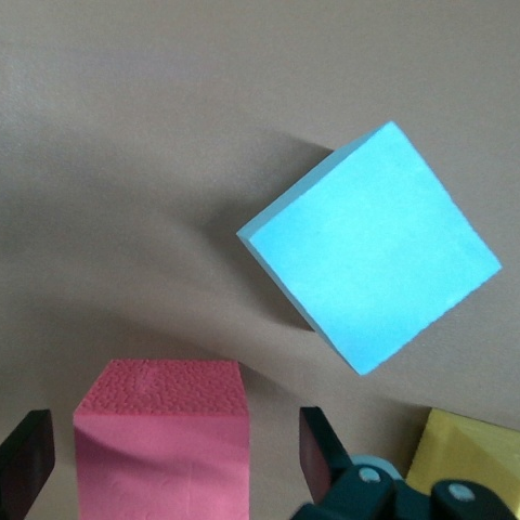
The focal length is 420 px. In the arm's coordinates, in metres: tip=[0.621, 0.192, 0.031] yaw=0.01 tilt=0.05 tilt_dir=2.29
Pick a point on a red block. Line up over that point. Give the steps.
Red block: at (160, 440)
Going straight down, the gripper lands at: (177, 414)
Gap right in the picture ≈ -0.003 m
Gap up in the picture ≈ 0.003 m
Picture right, in the arm's axes = (cos(yaw), sin(yaw)) = (cos(0.01), sin(0.01)) = (1.000, 0.010)
Picture up, in the arm's axes = (-sin(yaw), cos(yaw)) = (-0.010, 1.000)
Move = gap right * picture right + gap up * picture up = -0.003 * (1.000, 0.010) + 0.003 * (-0.010, 1.000) = (-0.003, 0.003) m
New position = tip + move = (0.621, 0.192) + (-0.003, 0.003) = (0.618, 0.195) m
Distance to move = sqrt((-0.003)^2 + 0.003^2) = 0.004 m
Lined up to begin with (within 0.02 m)? 0.004 < 0.02, so yes
